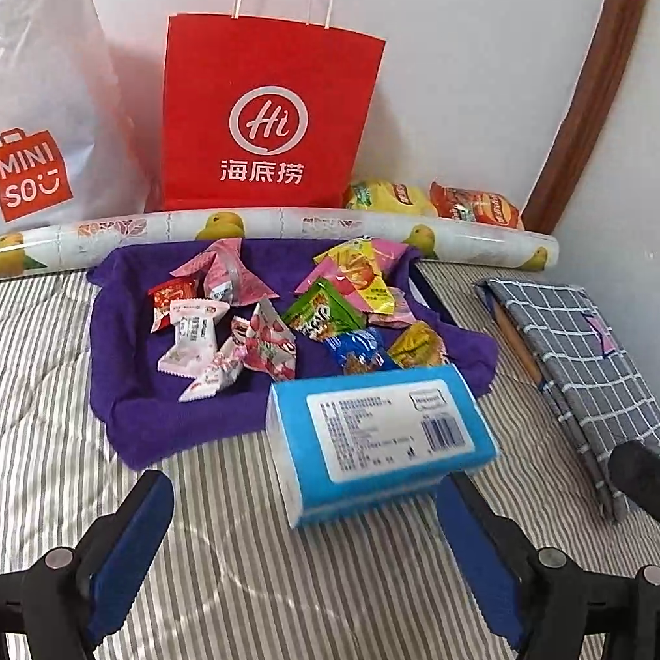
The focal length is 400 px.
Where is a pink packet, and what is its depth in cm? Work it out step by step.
Pixel: (230, 283)
Opposite edges: (203, 251), (238, 306)
Apparent size = sqrt((238 - 203)^2 + (306 - 251)^2) = 65 px
True size ≈ 6.1 cm
Depth = focal length * true size / apparent size = 400 * 6.1 / 65 = 37.5 cm
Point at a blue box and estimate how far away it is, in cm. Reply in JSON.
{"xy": [361, 442], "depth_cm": 25.4}
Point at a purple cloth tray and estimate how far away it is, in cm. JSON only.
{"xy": [140, 410], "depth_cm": 26.1}
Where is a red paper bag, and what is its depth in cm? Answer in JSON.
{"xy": [266, 101], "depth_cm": 34.9}
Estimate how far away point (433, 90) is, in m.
0.483
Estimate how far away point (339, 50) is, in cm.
31.5
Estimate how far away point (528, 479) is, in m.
0.326
